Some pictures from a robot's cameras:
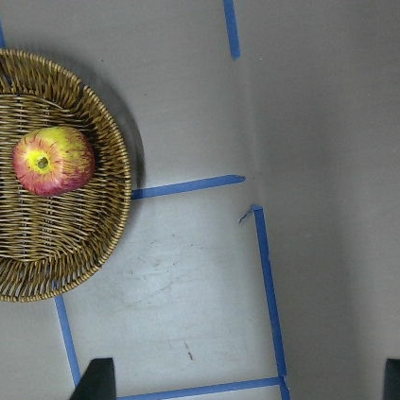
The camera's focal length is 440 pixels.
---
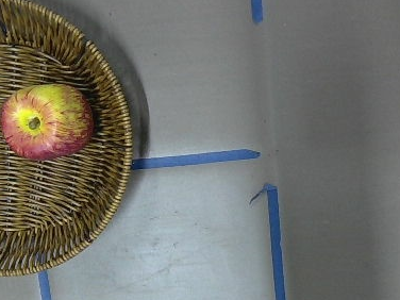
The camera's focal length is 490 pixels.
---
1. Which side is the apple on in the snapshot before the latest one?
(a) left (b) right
a
